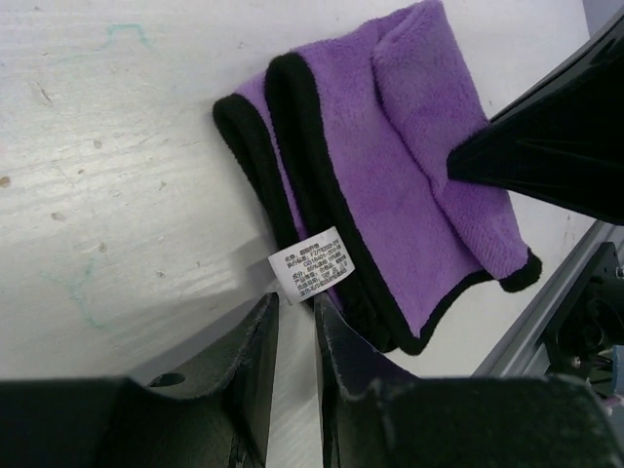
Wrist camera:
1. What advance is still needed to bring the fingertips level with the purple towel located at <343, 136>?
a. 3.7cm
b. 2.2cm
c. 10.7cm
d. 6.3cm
d. 6.3cm
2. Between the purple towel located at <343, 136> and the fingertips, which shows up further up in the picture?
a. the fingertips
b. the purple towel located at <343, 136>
b. the purple towel located at <343, 136>
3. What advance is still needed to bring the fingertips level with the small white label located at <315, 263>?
1.2cm
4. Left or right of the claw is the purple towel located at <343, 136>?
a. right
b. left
a. right
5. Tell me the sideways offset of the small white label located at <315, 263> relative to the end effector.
right by 0.7cm
